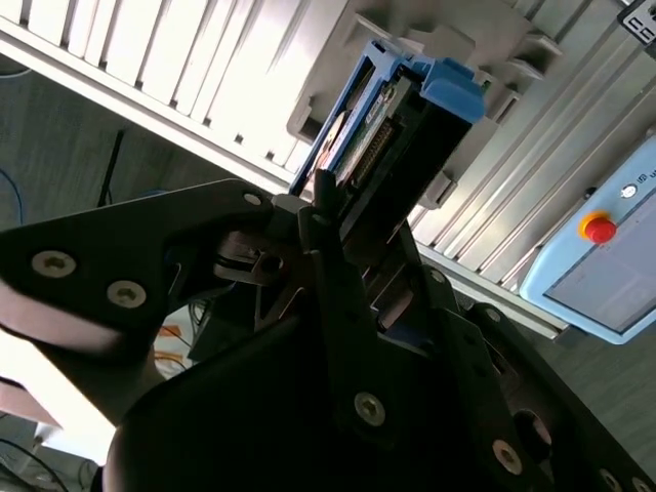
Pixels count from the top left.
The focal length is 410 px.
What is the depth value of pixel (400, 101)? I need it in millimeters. roughly 125mm
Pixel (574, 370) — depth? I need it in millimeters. roughly 1892mm
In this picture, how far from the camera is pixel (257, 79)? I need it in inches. roughly 17.1in
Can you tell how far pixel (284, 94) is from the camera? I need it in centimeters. roughly 44.1cm
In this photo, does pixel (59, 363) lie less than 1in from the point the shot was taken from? no
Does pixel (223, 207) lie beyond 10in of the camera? no
